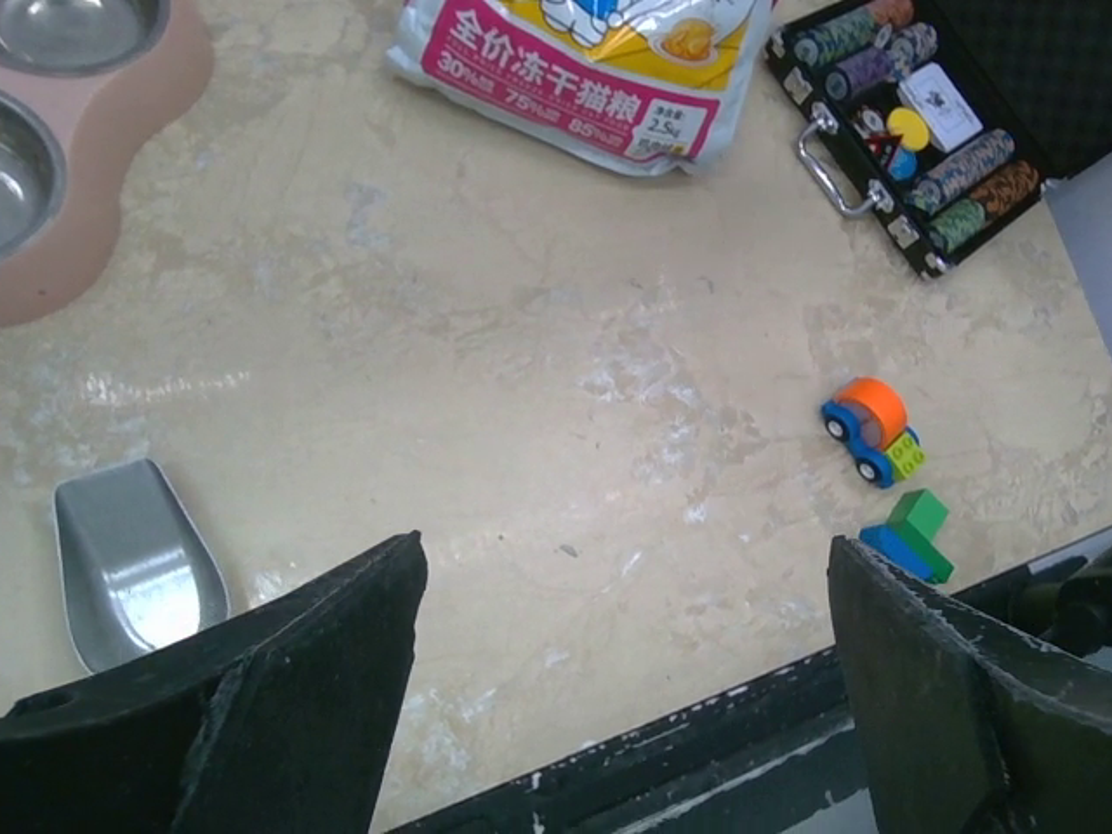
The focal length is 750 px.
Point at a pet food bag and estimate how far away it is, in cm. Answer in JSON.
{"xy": [615, 77], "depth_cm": 56.1}
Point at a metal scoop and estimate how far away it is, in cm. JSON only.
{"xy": [146, 595], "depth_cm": 46.1}
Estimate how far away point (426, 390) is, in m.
0.566
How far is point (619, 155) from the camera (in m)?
0.636
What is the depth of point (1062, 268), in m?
0.858
